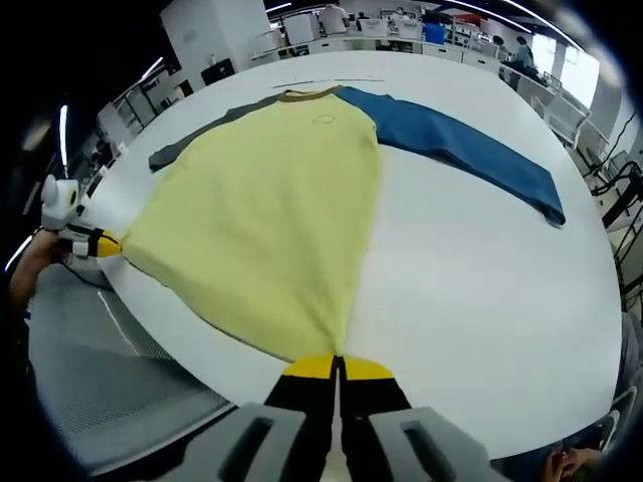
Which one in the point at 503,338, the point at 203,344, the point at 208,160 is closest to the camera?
the point at 503,338

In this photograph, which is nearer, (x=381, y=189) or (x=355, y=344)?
(x=355, y=344)

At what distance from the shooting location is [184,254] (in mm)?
176

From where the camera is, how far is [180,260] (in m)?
0.174

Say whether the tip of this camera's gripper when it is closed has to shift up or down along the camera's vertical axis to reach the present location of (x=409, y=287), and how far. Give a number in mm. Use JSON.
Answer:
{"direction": "up", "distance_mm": 35}

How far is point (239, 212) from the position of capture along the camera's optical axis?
0.622 feet

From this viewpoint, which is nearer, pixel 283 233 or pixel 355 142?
pixel 283 233

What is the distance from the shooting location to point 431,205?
0.164 m

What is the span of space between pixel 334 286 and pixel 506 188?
0.209 meters

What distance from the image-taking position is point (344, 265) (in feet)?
0.484

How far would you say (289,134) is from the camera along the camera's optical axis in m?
0.242

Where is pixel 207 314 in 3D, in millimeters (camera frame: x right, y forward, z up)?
(-103, 147, -47)

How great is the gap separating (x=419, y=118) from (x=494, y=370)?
0.296 meters

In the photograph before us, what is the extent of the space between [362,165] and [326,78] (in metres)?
0.388

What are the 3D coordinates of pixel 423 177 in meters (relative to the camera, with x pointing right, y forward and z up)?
(0.086, 0.180, 0.077)

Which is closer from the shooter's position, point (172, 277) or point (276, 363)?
point (276, 363)

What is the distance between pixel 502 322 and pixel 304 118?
0.332 m

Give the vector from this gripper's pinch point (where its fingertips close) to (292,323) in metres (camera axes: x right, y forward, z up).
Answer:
(-0.038, 0.007, 0.011)

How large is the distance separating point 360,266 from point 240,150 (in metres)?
0.238

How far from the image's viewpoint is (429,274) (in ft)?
0.450

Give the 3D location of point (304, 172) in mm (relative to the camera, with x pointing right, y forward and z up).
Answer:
(-29, 200, 86)

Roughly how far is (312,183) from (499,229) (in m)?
0.178

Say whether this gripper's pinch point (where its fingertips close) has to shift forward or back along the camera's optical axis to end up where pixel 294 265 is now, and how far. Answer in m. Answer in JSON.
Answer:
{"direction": "forward", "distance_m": 0.026}

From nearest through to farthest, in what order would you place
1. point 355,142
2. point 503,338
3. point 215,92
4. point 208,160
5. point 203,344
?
1. point 503,338
2. point 203,344
3. point 355,142
4. point 208,160
5. point 215,92

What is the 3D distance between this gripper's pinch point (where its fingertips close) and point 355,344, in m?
0.004

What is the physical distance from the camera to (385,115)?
0.236m

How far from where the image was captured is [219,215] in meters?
0.193
